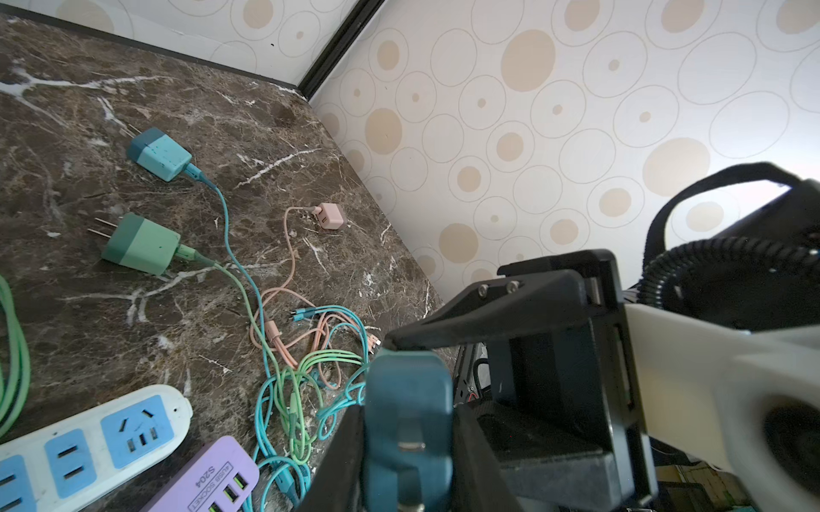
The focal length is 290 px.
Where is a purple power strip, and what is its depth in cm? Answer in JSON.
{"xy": [215, 482], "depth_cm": 22.1}
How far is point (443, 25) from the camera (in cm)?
62.5
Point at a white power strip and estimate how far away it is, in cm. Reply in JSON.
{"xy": [72, 461], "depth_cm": 17.8}
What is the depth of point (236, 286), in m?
0.343
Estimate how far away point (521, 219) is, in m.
0.695
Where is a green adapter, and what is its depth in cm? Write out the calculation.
Position in the image: (143, 246)
Endpoints: (137, 269), (151, 221)
Size in pixels = sqrt((151 - 137)^2 + (269 - 221)^2) = 50 px
Real size ≈ 4.5 cm
Distance = focal length * real size / size in pixels = 290 * 4.5 / 50 = 26.1 cm
